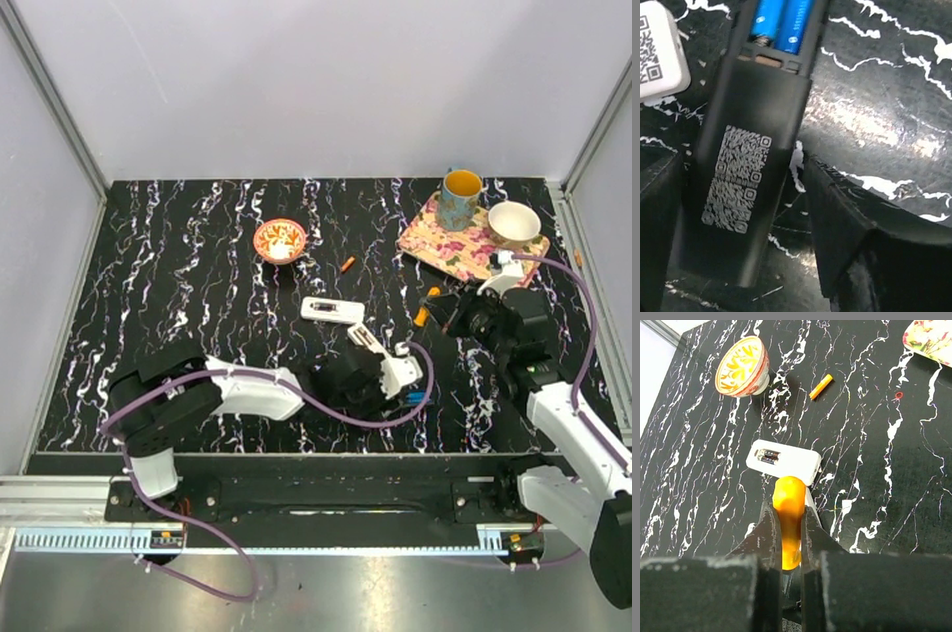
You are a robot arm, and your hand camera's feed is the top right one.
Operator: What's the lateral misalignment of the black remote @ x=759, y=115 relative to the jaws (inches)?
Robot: right: 0.3 in
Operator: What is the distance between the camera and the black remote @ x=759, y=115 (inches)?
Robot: around 5.5 in
